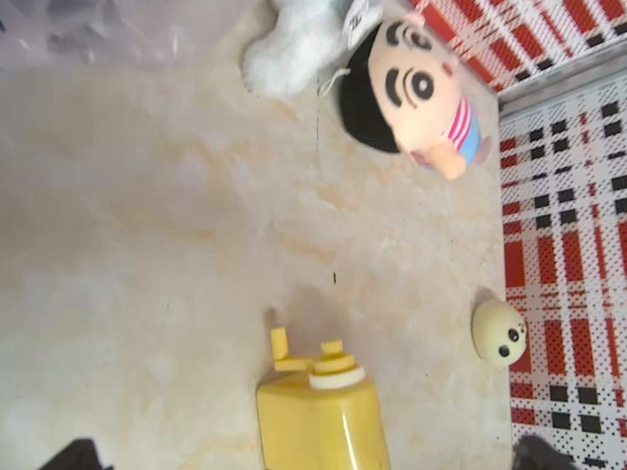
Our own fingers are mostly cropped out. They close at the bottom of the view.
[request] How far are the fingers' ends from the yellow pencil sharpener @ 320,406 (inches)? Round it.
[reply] 7
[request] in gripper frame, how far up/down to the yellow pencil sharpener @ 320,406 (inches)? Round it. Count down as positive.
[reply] 5
